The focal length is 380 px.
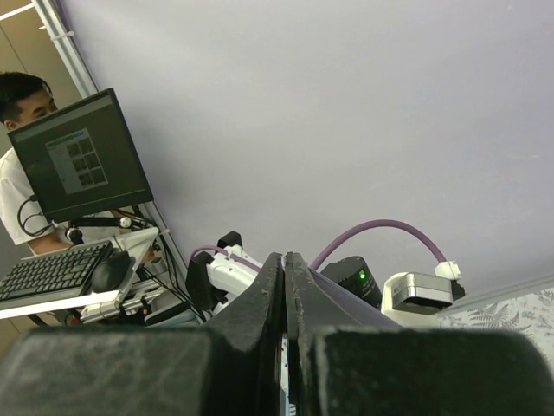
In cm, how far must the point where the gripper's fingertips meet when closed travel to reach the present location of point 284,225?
71.1

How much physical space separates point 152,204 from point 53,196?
0.650ft

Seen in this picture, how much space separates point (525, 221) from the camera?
0.837 metres

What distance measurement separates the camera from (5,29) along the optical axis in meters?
2.035

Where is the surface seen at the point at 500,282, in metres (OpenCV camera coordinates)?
(0.551, 0.182, 0.899)

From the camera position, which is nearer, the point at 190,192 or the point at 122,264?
the point at 122,264

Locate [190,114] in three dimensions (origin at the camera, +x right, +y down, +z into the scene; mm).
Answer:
(-178, -190, 772)

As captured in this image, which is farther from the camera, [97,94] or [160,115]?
[160,115]

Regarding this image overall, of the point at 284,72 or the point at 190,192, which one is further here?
the point at 190,192

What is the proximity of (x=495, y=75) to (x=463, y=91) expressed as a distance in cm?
6.6

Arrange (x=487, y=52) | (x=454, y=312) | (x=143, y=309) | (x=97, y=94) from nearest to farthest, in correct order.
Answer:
(x=97, y=94) < (x=487, y=52) < (x=454, y=312) < (x=143, y=309)

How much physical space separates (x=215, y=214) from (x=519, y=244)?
715mm

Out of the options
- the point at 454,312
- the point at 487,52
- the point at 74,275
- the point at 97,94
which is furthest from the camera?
the point at 454,312

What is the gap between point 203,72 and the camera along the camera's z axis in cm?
74.0

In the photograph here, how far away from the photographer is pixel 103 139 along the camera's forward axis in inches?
26.82

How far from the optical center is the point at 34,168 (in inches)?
30.60

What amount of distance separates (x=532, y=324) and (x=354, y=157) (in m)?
0.494

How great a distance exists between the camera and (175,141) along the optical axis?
2.610ft

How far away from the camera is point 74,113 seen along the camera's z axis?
2.246 feet

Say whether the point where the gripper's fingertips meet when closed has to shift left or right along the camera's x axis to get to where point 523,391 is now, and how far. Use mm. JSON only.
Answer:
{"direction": "right", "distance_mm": 16}

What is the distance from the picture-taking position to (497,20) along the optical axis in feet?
2.257

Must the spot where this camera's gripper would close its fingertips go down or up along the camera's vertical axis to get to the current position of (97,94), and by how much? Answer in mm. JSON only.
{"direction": "up", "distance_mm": 214}

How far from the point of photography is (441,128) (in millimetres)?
767

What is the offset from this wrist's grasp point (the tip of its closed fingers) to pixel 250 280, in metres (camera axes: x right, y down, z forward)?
(-0.042, 0.087, 0.404)

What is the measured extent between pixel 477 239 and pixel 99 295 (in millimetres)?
819

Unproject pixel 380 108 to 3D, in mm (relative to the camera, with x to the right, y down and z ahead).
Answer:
(210, -201, 756)

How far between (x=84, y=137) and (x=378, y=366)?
30.41 inches
